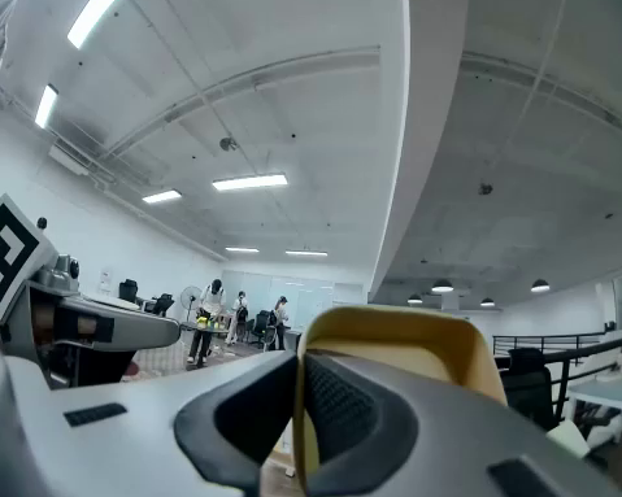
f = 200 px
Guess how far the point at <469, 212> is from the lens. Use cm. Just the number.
328.8
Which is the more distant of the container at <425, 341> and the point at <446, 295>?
point at <446, 295>
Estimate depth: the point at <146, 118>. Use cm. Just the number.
208.1
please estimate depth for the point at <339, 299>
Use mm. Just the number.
5693
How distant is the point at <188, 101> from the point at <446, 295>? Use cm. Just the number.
762.9
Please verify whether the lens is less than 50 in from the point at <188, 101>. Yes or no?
no
